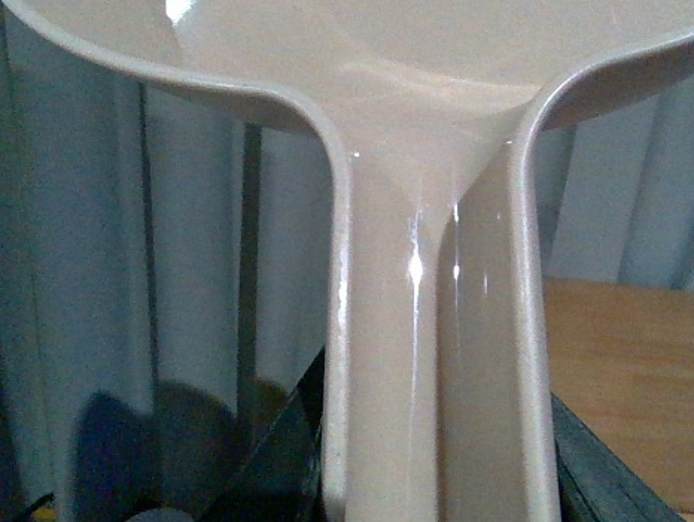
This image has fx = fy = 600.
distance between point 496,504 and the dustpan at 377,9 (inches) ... 5.6
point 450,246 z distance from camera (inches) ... 3.8
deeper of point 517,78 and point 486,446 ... point 517,78
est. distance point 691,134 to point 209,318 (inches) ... 24.9
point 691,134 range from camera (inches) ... 26.9
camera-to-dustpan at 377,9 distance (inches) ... 6.7
